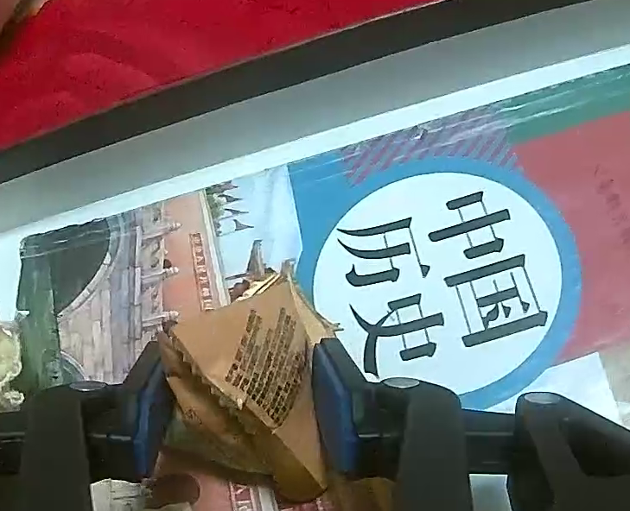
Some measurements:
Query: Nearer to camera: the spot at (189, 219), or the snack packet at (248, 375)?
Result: the snack packet at (248, 375)
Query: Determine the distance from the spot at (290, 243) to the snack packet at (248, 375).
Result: 8.2 centimetres
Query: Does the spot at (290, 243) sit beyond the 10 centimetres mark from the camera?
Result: yes
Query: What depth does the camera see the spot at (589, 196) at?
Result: 18.5 centimetres
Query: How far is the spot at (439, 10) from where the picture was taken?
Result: 20.4 centimetres
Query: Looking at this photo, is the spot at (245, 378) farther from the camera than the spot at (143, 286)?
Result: no
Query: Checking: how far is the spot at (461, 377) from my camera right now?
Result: 16.9 centimetres
